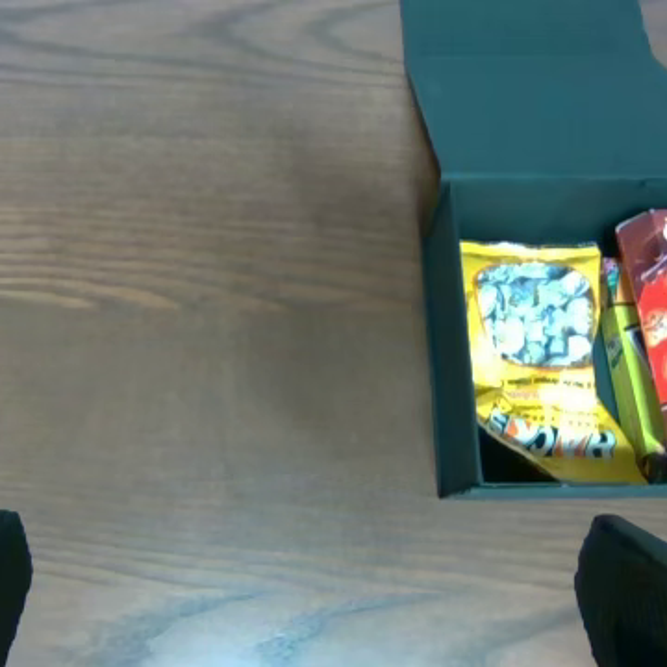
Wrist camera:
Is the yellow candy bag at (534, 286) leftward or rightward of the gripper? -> Right for the yellow candy bag at (534, 286).
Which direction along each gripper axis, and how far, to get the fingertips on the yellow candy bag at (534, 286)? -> Go 15.0 centimeters right, 6.8 centimeters down and 28.6 centimeters forward.
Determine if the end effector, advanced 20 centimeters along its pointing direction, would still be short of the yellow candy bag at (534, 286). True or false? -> true
